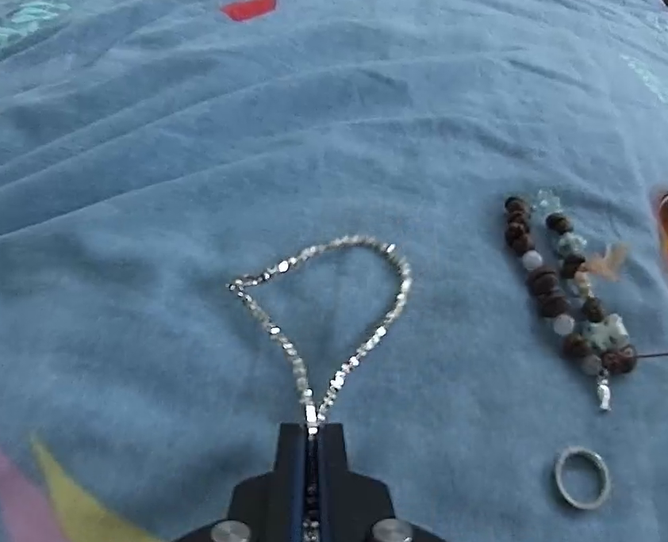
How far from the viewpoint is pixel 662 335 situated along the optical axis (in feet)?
0.55

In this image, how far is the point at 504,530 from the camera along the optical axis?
0.383 ft

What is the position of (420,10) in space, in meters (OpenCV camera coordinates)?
(0.066, -0.196, 0.325)

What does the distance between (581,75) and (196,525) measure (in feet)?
1.17

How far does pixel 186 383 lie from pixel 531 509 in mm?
107

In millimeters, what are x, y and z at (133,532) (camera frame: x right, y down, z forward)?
(-51, 67, 105)

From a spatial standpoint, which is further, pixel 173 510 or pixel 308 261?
pixel 308 261

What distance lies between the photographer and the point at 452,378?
14.4 centimetres

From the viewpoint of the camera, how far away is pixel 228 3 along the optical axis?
0.965ft

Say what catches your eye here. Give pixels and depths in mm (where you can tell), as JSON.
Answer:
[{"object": "plain ring", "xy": [581, 477]}, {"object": "silver chain necklace", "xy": [318, 284]}, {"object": "beaded bracelet", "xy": [565, 284]}, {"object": "blue bedspread", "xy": [159, 93], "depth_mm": 213}]

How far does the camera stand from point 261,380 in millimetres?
136

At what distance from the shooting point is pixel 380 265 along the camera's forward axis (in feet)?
0.54

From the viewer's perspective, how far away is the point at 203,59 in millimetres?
233

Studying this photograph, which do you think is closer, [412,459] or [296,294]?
[412,459]

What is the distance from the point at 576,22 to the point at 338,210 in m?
0.41

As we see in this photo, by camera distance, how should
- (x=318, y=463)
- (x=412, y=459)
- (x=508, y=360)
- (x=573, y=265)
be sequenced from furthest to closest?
(x=573, y=265)
(x=508, y=360)
(x=412, y=459)
(x=318, y=463)

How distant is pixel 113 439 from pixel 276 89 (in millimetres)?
169

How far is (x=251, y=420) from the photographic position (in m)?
0.13
